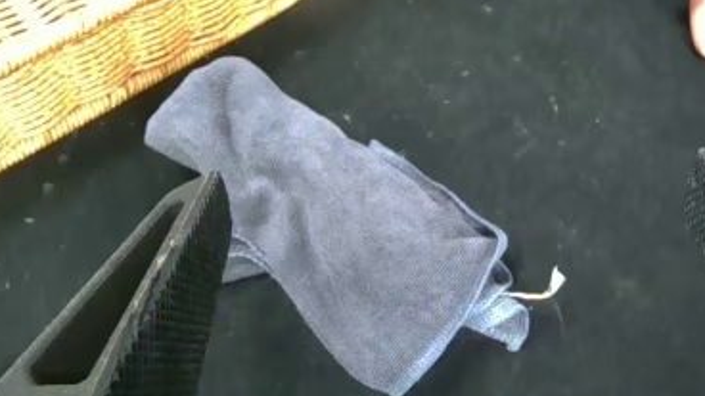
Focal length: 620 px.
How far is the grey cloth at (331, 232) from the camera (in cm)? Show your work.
True size ≈ 15.9 cm
Edge pixels: (161, 107), (459, 326)
Size in the image = √((459 - 161)² + (326 - 107)²) = 370 px
Distance = focal length · true size / size in the image = 620 · 15.9 / 370 = 26.6 cm
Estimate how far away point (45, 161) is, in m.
0.293
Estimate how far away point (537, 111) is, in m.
0.363
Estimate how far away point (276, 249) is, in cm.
26.8
